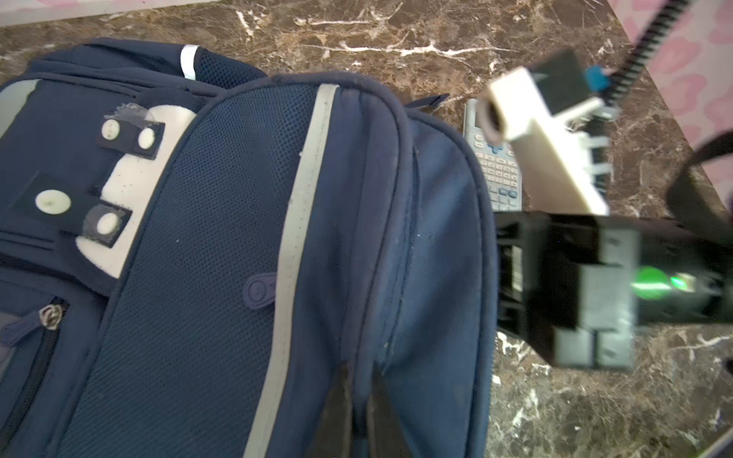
<question>Depth estimate for the spot at (399, 132), please. (in metres) Answer in a sentence.</question>
<answer>The spot at (399, 132) has a depth from the camera of 0.100m.</answer>
<question>Depth to the spot at (456, 50), please. (in metres) Answer in a sentence.</question>
<answer>From the viewpoint of this photo, the spot at (456, 50) is 0.381m away.</answer>
<question>Is it the spot at (265, 389) or the spot at (326, 39) that's farther from the camera? Answer in a sentence.</question>
<answer>Of the spot at (265, 389) and the spot at (326, 39), the one with the larger depth is the spot at (326, 39).</answer>
<question>Estimate depth: the spot at (272, 368). (in metres) Answer in a sentence.</question>
<answer>Along the camera's viewing axis, the spot at (272, 368) is 0.124m out.</answer>
<question>What's the distance from my viewpoint to the spot at (324, 325) in metres? Answer in a sentence.</question>
<answer>Seen from the camera, the spot at (324, 325) lies at a depth of 0.115m.</answer>
<question>depth from camera for the spot at (158, 420)
(in metres) Answer in a sentence.</question>
<answer>The spot at (158, 420) has a depth from the camera of 0.132m.</answer>
<question>Please give distance of the spot at (399, 132) from the spot at (272, 368). (in metres) Answer in a sentence.</question>
<answer>The segment joining the spot at (399, 132) and the spot at (272, 368) has a length of 0.117m.</answer>
